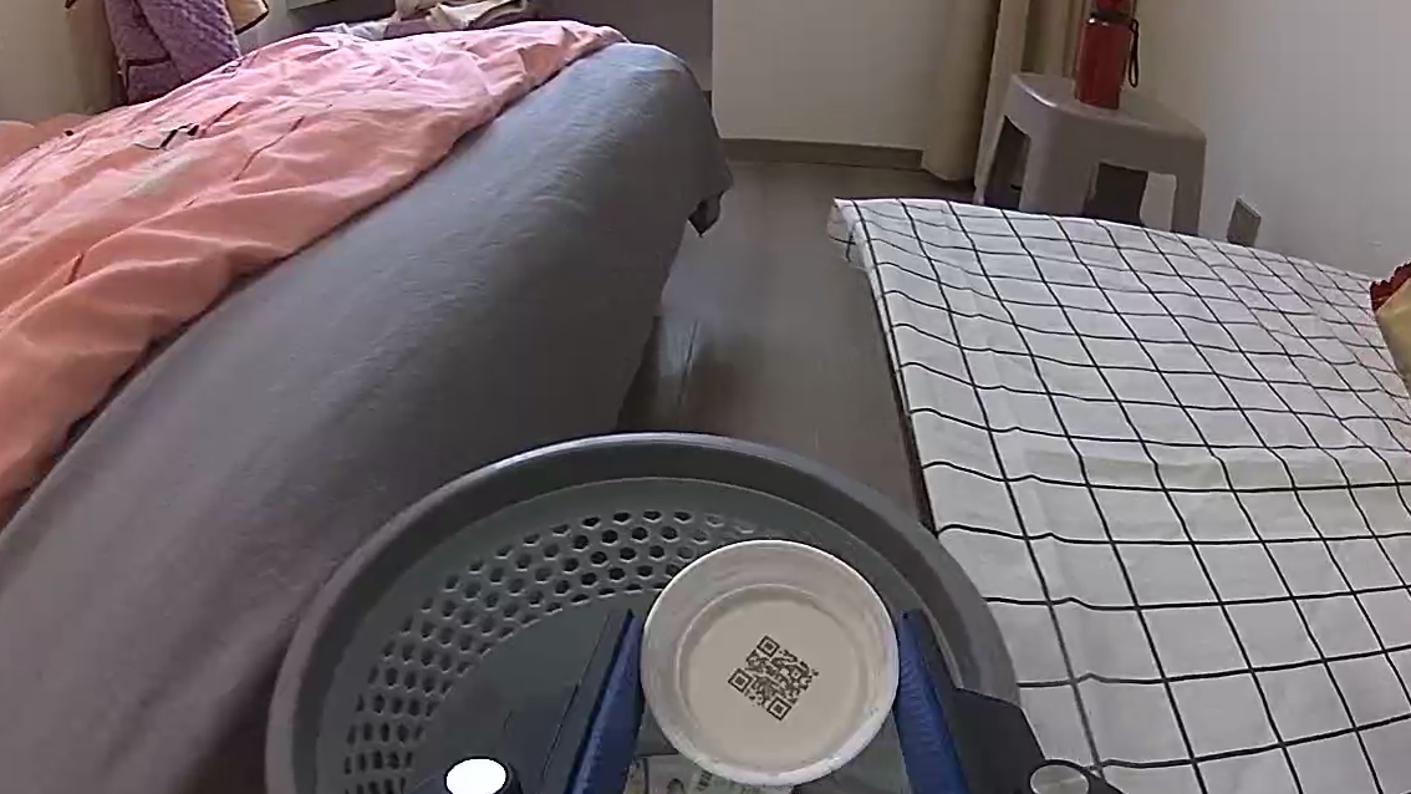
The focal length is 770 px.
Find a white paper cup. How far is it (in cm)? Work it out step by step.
Location: (772, 655)
Endpoints: (770, 540), (770, 785)
Size in pixels = 785 - 540 = 245 px
True size ~ 4.0 cm
Distance = focal length * true size / size in pixels = 770 * 4.0 / 245 = 12.6 cm
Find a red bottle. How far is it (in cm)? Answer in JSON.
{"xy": [1110, 31], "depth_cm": 92.4}
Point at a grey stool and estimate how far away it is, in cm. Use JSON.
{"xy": [1075, 138], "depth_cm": 95.1}
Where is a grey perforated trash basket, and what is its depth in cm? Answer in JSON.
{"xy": [536, 537], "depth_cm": 34.4}
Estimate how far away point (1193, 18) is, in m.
1.257
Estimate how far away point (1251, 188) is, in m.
1.145
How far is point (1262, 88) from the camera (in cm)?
106.5
